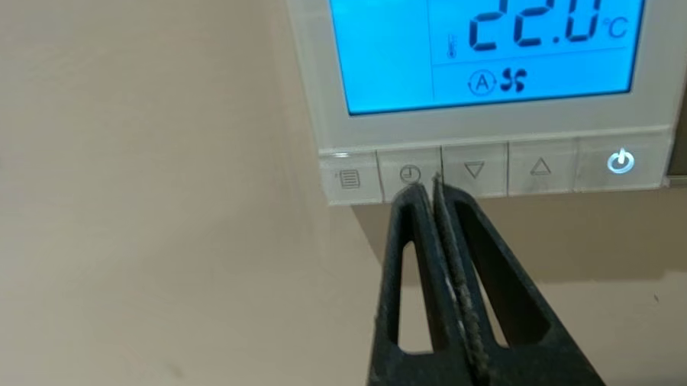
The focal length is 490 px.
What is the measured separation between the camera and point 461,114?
114 mm

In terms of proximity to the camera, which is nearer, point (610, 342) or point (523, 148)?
point (523, 148)

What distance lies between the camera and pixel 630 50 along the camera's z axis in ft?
0.330

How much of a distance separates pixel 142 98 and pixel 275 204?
0.159ft

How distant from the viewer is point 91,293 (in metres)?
0.190

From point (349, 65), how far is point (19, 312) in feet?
0.584

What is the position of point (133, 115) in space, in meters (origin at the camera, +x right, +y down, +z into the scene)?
(-0.061, -0.022, 0.149)

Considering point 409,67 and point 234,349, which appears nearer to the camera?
point 409,67

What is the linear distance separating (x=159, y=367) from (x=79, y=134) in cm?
10.5

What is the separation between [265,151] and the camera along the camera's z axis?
0.147 meters

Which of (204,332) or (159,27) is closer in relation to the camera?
(159,27)

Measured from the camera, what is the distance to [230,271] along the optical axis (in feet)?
0.567

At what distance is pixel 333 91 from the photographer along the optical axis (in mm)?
116

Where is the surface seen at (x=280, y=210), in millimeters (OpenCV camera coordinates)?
(-20, 6, 157)

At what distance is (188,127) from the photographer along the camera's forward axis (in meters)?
0.148

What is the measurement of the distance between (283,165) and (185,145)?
0.099 feet

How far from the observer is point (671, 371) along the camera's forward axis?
16.4cm

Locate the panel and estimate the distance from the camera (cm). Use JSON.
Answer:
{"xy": [492, 56], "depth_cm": 10.7}
